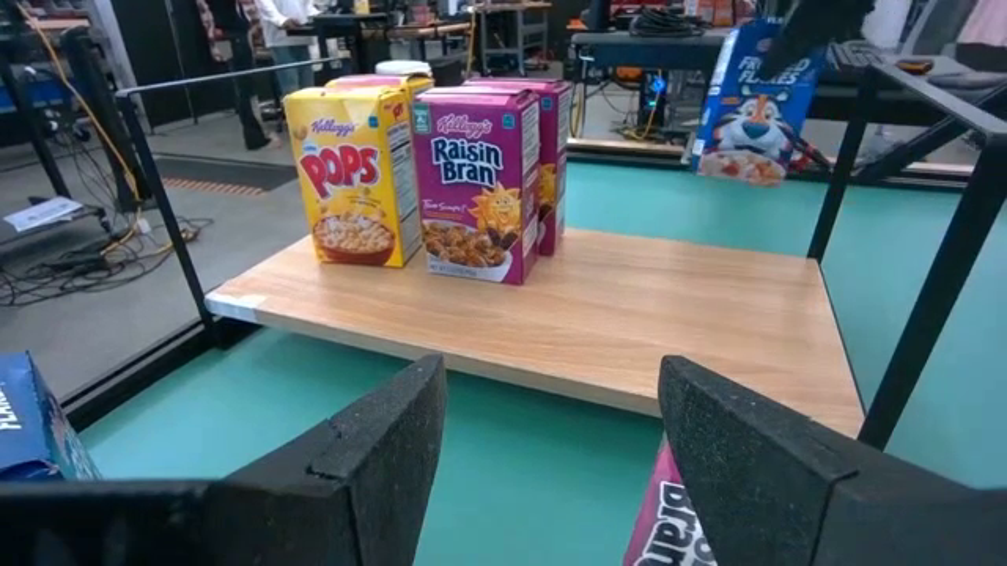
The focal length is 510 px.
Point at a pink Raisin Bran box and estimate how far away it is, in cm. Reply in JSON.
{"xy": [474, 123], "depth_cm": 30.5}
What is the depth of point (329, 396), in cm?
32.5
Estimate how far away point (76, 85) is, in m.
2.544
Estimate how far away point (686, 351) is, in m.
0.287
